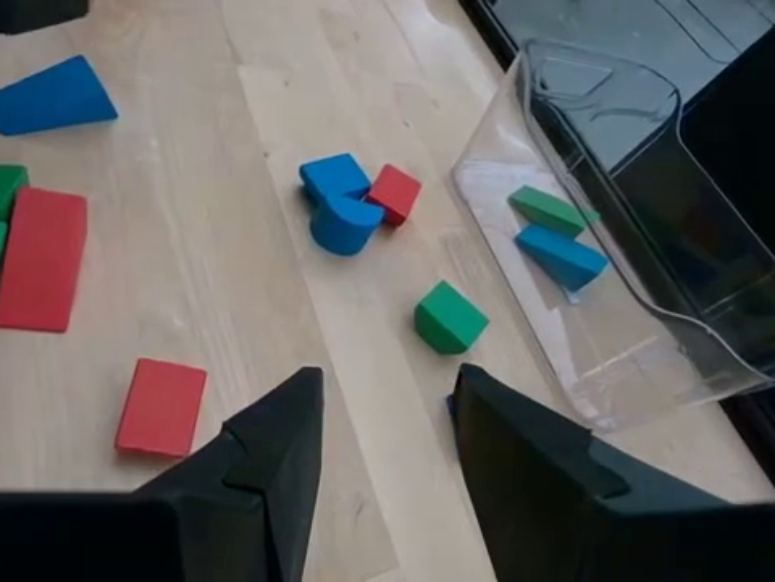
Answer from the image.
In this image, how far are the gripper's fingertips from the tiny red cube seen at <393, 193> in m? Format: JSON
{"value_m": 0.251}
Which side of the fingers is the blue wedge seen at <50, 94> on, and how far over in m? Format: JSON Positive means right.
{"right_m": -0.176}
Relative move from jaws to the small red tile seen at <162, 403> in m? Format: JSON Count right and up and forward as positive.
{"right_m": -0.087, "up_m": -0.064, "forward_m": 0.093}
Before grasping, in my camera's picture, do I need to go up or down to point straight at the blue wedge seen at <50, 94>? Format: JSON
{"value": "up"}
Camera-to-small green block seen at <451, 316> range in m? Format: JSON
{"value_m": 0.306}
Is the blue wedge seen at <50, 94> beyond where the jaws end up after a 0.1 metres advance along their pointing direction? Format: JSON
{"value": true}
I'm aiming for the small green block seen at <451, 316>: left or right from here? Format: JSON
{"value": "right"}
